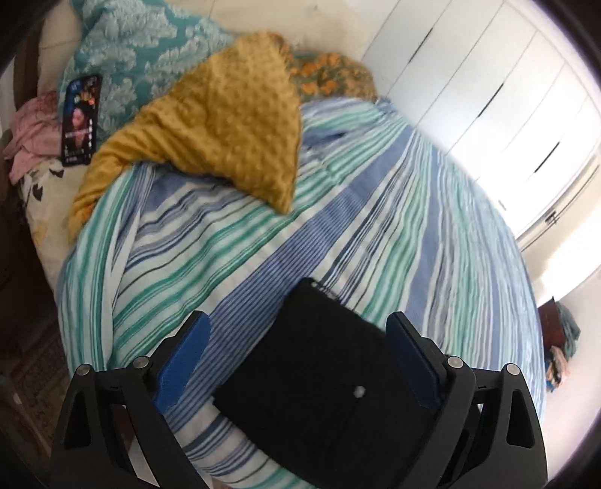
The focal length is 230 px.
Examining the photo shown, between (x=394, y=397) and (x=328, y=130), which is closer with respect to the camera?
(x=394, y=397)

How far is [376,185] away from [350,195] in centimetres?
10.5

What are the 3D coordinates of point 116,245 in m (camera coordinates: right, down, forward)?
(-0.184, -0.003, 0.183)

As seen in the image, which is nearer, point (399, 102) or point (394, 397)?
point (394, 397)

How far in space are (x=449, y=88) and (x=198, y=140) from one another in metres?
2.228

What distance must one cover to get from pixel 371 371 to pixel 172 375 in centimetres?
19.5

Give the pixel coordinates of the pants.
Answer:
(323, 380)

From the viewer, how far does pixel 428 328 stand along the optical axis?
0.332 metres

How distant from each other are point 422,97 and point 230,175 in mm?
2165

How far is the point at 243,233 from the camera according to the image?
0.933 feet

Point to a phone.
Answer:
[81, 120]

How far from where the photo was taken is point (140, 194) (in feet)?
0.745

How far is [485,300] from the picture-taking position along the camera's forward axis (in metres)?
0.459

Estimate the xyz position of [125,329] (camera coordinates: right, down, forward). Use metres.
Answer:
(-0.157, 0.074, 0.159)

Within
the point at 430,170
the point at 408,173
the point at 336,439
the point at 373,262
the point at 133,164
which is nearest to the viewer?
the point at 336,439

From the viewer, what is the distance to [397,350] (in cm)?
8.9

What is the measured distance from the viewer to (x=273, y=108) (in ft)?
0.889

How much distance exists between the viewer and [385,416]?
17.9cm

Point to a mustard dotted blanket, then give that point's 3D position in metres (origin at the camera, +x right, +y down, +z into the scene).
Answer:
(225,128), at (-0.093, -0.157, 0.264)

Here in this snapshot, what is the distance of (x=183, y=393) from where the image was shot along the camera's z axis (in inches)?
5.89

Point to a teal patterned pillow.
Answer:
(139, 49)
